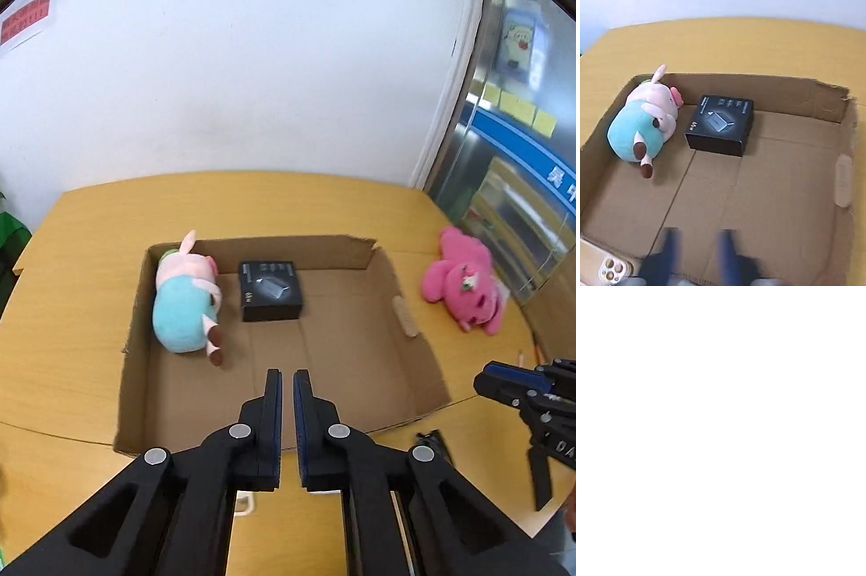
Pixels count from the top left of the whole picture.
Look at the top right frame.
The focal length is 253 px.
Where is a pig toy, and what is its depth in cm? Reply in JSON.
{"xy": [644, 126], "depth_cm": 37.6}
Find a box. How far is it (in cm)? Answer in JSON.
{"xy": [845, 180], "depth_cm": 26.5}
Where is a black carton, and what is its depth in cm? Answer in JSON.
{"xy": [720, 124], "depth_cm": 39.3}
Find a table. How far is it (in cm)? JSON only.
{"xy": [779, 48], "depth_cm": 56.1}
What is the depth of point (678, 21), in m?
0.798
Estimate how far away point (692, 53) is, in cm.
62.9
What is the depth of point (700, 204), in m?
0.368
